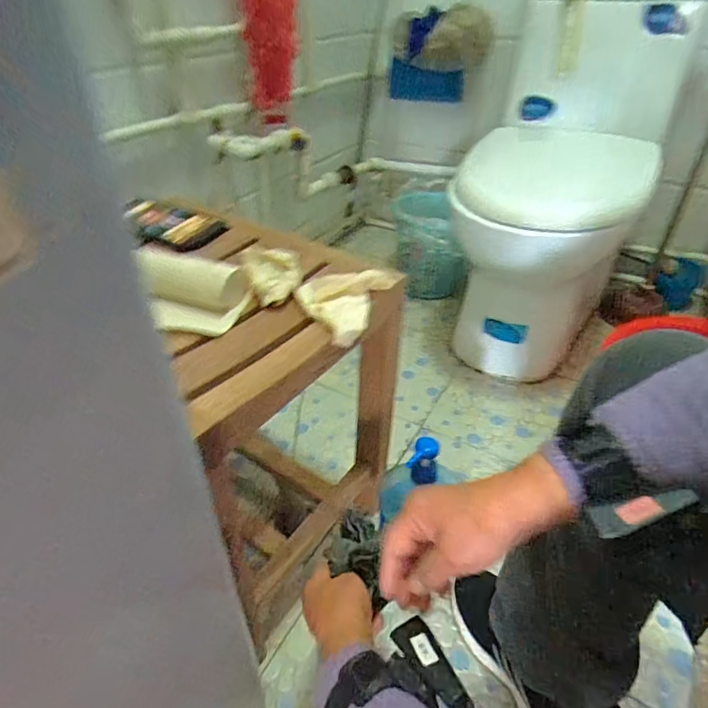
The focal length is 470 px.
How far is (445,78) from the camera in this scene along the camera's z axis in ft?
4.05

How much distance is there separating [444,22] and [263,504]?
3.471 feet

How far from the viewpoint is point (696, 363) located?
347 millimetres

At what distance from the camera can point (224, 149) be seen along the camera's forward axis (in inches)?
35.55

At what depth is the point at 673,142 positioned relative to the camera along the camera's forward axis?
3.582 ft

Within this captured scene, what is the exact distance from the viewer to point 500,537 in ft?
1.06

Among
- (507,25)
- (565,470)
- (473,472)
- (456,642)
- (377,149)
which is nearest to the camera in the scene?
(565,470)

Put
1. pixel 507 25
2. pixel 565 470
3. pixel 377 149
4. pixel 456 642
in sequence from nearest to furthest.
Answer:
pixel 565 470, pixel 456 642, pixel 507 25, pixel 377 149

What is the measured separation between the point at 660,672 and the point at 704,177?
1033 mm

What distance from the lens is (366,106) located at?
48.15 inches

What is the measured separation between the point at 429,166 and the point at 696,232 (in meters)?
0.73

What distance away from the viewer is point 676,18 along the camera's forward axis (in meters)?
0.89

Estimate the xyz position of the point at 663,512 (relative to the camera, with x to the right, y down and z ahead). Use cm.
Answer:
(19.5, 9.9, 29.4)

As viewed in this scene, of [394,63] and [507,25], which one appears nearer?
[507,25]

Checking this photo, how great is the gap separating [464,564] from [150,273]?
403mm

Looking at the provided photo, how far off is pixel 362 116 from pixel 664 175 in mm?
757

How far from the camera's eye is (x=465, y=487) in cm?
34.9

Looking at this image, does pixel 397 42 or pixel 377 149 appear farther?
pixel 377 149

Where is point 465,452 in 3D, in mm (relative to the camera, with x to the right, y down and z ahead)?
(214, 189, 900)

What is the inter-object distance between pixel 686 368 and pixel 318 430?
0.69m

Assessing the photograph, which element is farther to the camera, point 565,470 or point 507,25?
point 507,25

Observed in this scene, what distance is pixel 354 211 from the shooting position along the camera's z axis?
1.51m

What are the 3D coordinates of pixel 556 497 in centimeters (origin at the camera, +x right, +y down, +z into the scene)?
(14.0, 10.0, 32.5)
